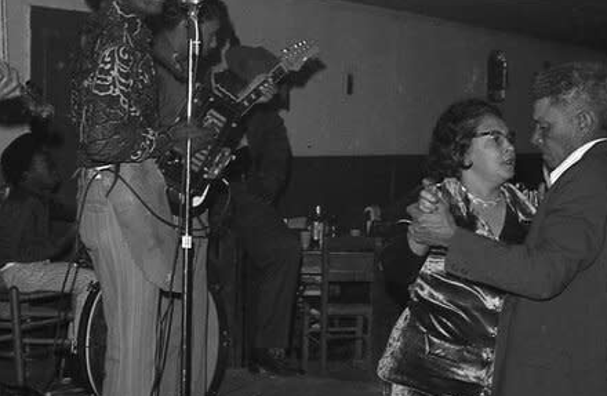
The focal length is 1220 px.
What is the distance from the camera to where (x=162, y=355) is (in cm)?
469

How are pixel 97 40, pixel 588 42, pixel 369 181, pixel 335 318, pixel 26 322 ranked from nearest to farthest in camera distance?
pixel 97 40
pixel 26 322
pixel 335 318
pixel 369 181
pixel 588 42

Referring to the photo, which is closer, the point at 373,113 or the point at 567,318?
the point at 567,318

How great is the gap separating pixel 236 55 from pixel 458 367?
5649 millimetres

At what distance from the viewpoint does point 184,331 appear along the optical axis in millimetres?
4329

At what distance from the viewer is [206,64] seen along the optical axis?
627cm

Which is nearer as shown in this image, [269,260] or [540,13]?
[269,260]

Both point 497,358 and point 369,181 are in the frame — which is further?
point 369,181

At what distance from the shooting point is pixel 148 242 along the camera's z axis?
15.1 ft

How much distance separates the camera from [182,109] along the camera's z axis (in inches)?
214

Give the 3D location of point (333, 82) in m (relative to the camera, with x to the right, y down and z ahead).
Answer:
(0.30, -1.16, 12.28)

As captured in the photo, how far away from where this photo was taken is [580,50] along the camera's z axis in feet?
61.5

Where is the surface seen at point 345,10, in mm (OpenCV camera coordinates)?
(428, -1888, 12378)

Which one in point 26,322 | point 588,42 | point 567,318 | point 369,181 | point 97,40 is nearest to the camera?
point 567,318

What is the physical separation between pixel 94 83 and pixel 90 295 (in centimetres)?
259

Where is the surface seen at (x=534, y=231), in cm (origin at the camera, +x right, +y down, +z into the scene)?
(65, 9, 338)

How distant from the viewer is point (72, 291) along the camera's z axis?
7.20 m

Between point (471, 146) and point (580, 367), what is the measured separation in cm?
91

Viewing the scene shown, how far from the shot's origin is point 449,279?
3843 millimetres

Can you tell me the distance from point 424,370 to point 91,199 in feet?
4.93

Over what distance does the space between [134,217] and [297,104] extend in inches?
284

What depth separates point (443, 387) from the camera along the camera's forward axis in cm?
382

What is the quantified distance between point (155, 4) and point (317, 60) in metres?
7.34
